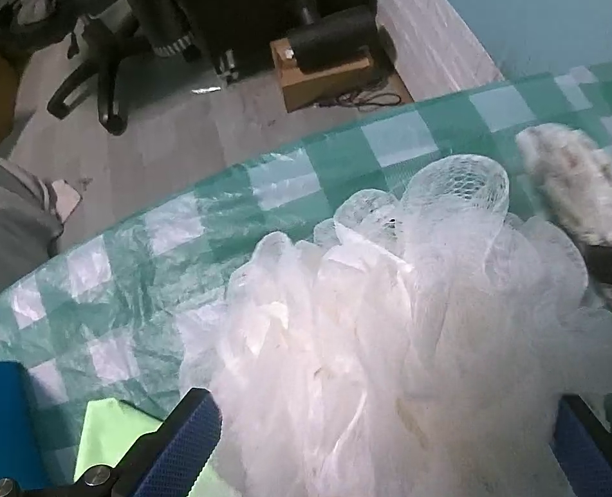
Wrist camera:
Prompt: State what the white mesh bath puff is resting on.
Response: The white mesh puff is resting on a table covered with a checked plastic cloth.

Prompt: Give me the depth of point (62, 314). [inches] Digits only.
Response: 8.8

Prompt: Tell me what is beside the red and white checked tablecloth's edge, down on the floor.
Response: The checked tablecloth is green and white, not red, and beyond its edge on the floor are the base of a wheeled chair and a brown box.

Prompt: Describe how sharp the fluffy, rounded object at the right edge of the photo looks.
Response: It looks blurry, with soft, smeared edges.

